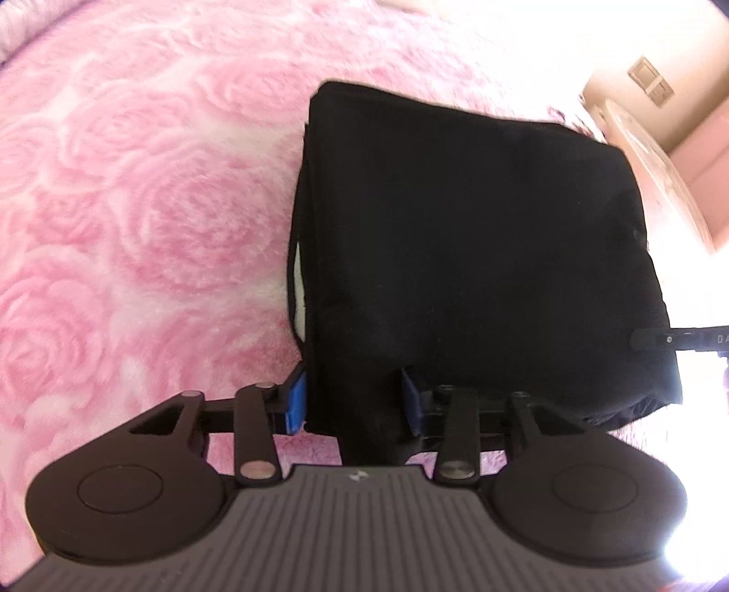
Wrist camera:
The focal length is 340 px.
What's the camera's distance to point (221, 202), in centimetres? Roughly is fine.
I'd say 19 centimetres.
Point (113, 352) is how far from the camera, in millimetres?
Looks like 141 millimetres.
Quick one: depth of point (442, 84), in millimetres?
It's about 306 millimetres away.
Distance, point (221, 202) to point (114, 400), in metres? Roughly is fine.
I'd say 0.13 metres.
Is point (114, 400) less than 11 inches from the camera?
Yep
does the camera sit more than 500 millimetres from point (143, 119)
Nope
